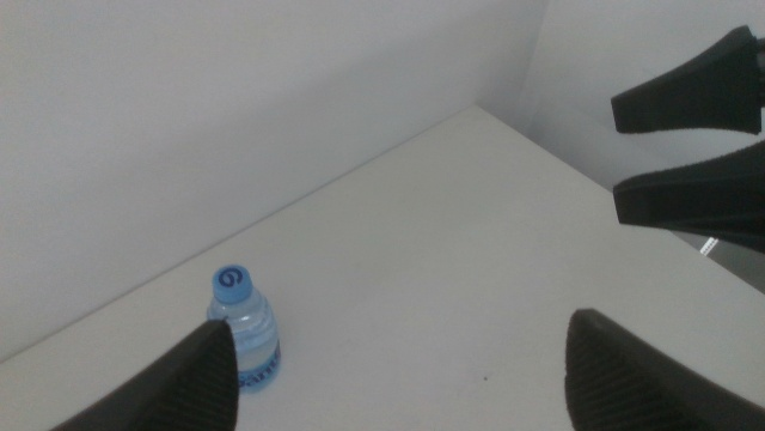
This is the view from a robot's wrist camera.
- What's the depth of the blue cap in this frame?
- Approximately 47.5 centimeters
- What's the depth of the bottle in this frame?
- Approximately 47.2 centimeters
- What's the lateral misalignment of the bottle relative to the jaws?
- Left 12.7 centimeters
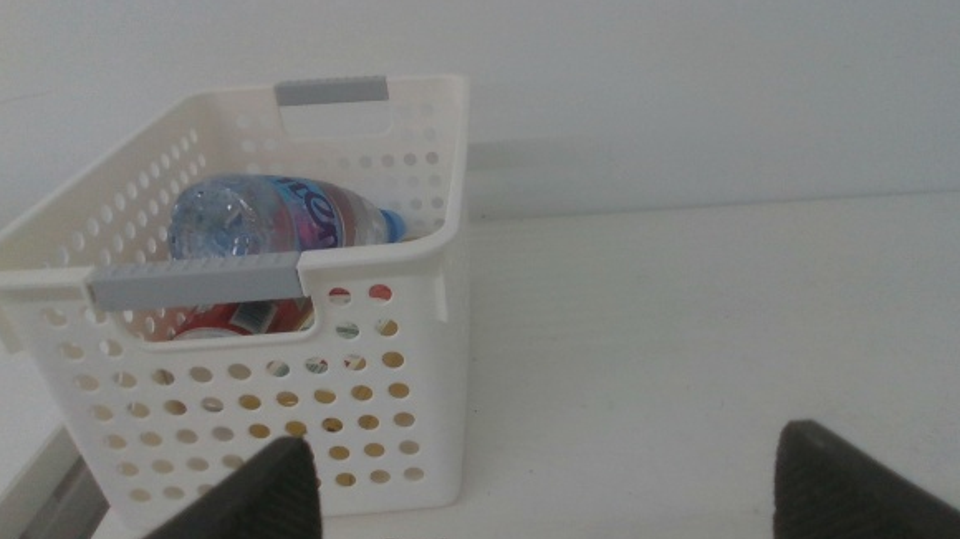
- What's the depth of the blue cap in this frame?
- Approximately 48.8 centimeters
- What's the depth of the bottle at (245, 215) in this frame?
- Approximately 38.0 centimeters
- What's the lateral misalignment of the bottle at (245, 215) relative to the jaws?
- Left 14.4 centimeters
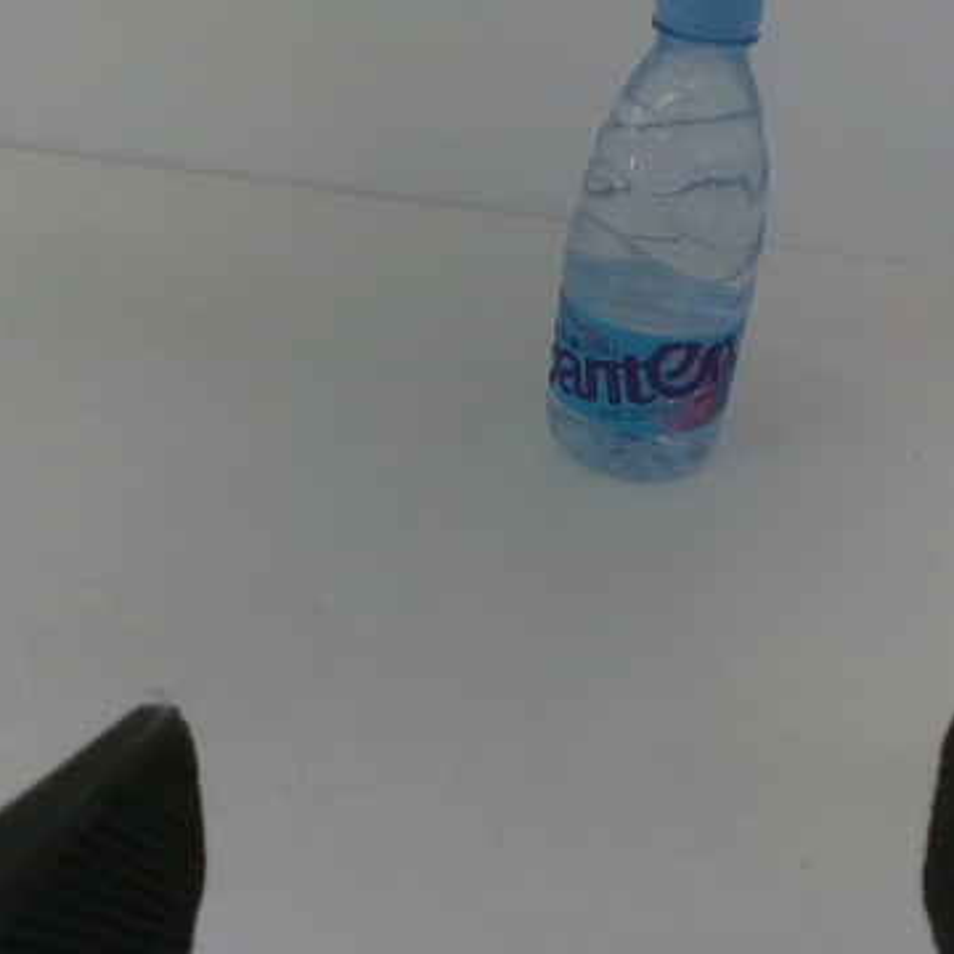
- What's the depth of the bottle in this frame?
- Approximately 38.5 centimeters
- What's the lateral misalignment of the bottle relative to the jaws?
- Right 4.6 centimeters
